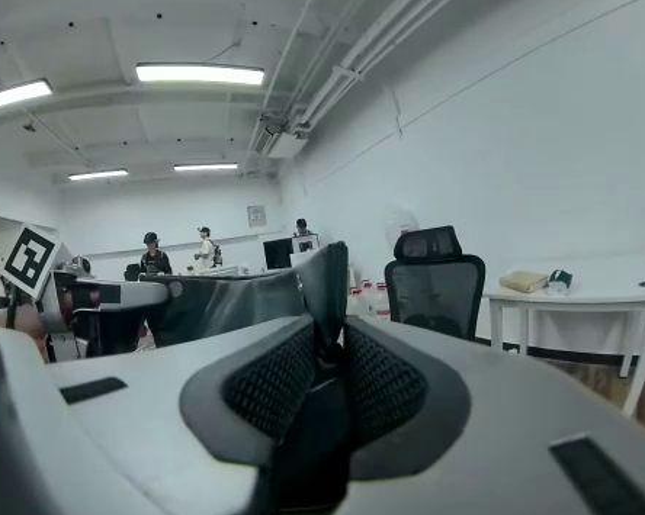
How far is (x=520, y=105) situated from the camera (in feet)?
3.133

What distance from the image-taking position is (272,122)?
10.432 feet

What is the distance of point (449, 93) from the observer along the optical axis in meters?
1.385

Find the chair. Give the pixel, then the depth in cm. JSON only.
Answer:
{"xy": [436, 285], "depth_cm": 105.5}

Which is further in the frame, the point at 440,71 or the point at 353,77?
the point at 353,77

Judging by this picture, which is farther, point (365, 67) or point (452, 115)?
point (365, 67)

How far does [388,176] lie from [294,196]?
3.091 m

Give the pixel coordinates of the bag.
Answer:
(225, 305)

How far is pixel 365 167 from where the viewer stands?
261.9cm

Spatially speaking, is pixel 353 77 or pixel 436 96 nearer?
pixel 436 96

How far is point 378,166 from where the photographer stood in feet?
7.921

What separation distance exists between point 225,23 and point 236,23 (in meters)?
0.118

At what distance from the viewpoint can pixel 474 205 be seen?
153.6 cm

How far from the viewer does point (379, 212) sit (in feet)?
8.490

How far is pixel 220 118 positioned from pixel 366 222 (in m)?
3.141

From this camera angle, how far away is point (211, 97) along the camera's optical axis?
254.4cm

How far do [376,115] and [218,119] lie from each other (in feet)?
9.276

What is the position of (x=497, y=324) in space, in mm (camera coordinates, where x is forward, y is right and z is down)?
(1019, 940, 403)

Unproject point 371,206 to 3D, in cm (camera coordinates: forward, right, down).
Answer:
(269.7, 62.1, -63.6)
